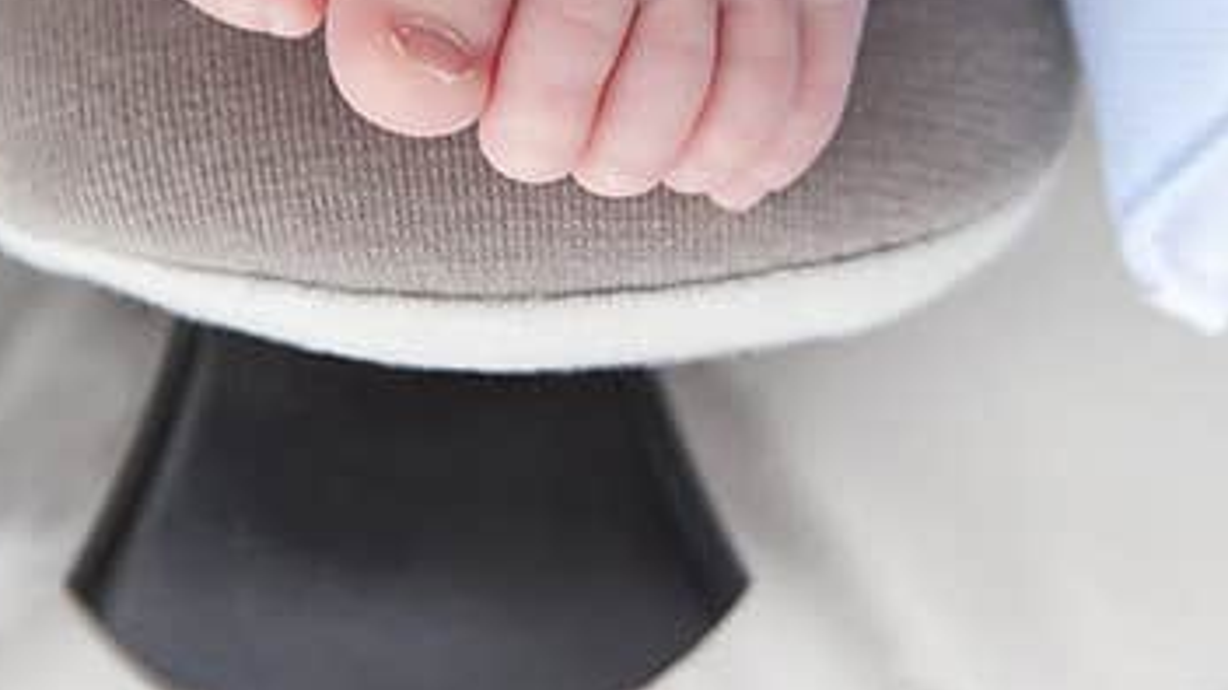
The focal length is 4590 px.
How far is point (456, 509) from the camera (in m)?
0.46
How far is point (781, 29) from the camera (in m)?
0.43
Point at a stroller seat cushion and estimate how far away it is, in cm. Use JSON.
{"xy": [355, 197], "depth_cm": 43.0}
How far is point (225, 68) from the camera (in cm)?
43.6
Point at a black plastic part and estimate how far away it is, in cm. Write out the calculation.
Pixel: (404, 541)
Endpoints: (96, 527), (732, 555)
Apparent size = sqrt((732 - 96)^2 + (555 - 527)^2) = 637 px
Physical size ≈ 6.4 cm
Depth = focal length * physical size / apparent size = 4590 * 6.4 / 637 = 46.1 cm
